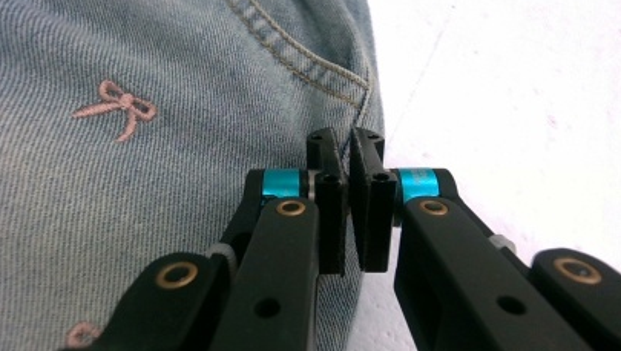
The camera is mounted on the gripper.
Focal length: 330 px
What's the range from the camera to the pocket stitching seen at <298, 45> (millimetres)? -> 118 millimetres
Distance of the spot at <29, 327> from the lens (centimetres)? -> 8.0 centimetres
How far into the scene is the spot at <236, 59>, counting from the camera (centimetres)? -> 11.4 centimetres
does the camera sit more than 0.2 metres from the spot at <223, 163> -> nope
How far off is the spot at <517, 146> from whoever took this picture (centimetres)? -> 13.7 centimetres
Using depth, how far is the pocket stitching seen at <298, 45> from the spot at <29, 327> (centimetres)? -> 11.1 centimetres
